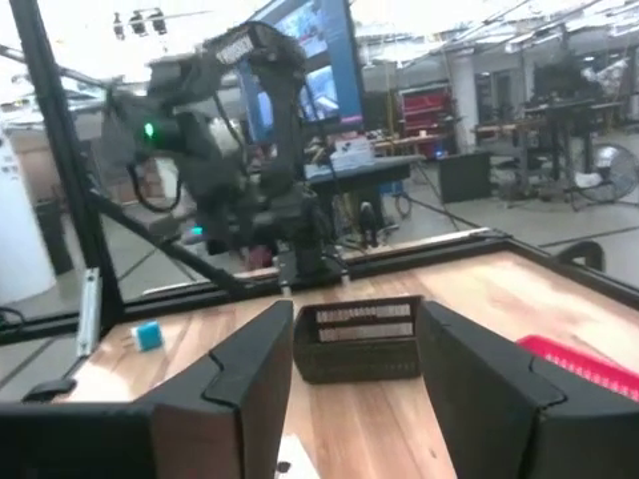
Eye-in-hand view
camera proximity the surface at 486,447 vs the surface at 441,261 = the surface at 486,447
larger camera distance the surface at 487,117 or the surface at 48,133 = the surface at 487,117
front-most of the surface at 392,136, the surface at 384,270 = the surface at 384,270
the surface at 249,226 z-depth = 0.528 metres
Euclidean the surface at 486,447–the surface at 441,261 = 0.756 metres
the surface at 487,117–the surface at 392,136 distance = 0.954 metres
